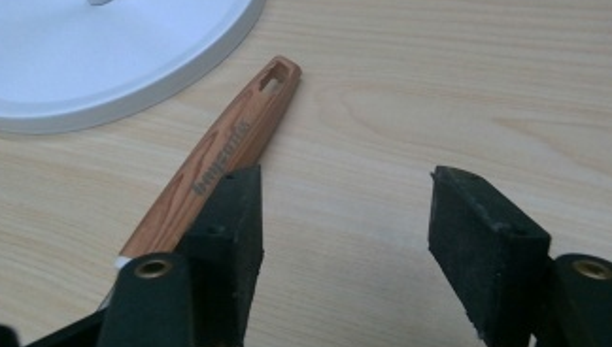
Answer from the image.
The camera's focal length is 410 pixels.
Input: distance the point at 499,236 and the point at 422,161
Report lengths in cm.
Output: 10.5 cm
Input: Which lies at the greater depth: the point at 499,236 or the point at 146,246?
Output: the point at 146,246
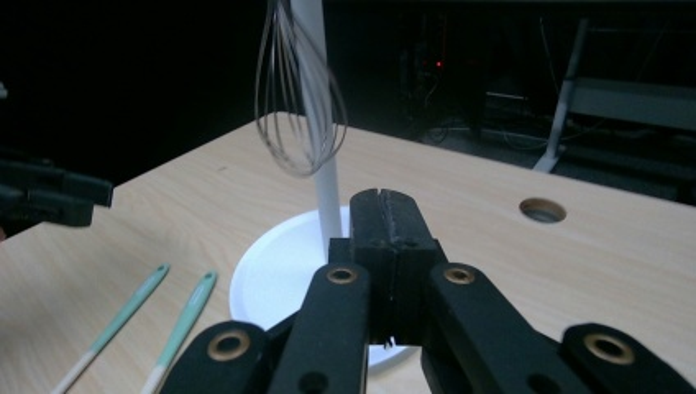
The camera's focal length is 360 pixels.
Input: distance the point at 112,274 and the point at 150,378
Report lengths in cm.
Output: 15.8 cm
Input: Which lies at the greater depth: the point at 475,128 or the point at 217,192?
Output: the point at 475,128
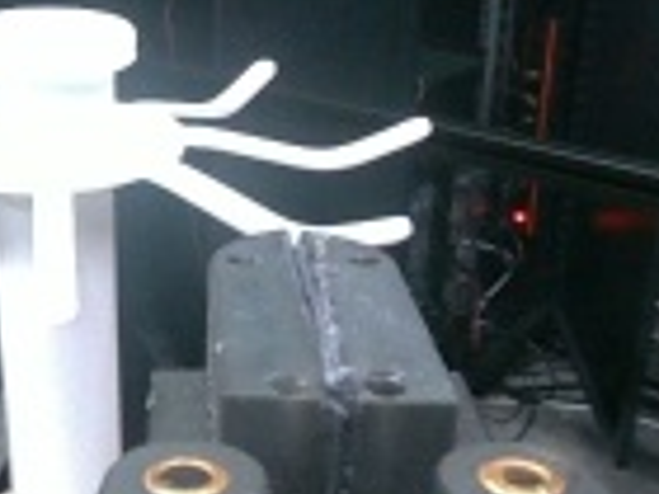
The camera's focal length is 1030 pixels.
Input: distance the point at 16,58 and the point at 515,77
Report lengths in cm.
Output: 198.0 cm
Input: Which lies at the greater depth: the point at 515,77 or the point at 637,195?
Output: the point at 515,77
